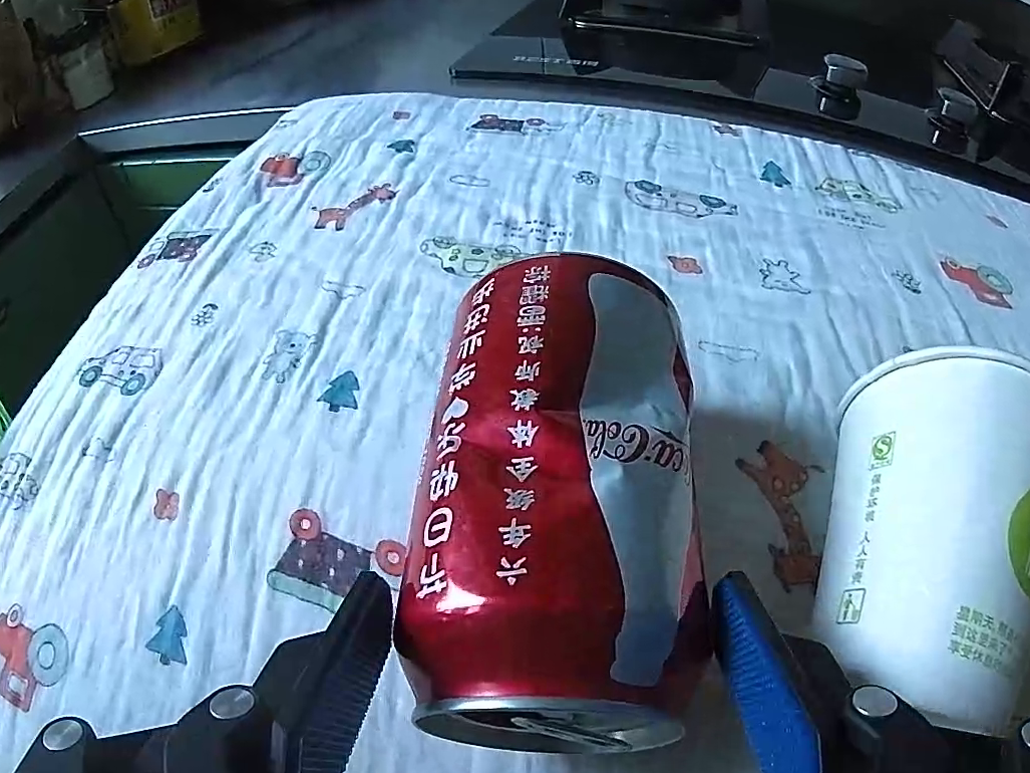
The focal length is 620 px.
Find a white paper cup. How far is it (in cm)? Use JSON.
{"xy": [958, 443], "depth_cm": 11.4}
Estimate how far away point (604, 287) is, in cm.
13.5
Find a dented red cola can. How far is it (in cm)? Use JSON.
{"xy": [551, 601], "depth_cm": 9.4}
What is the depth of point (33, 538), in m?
0.168
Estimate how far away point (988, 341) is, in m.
0.219
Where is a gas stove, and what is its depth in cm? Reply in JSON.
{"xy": [646, 26], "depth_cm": 48.7}
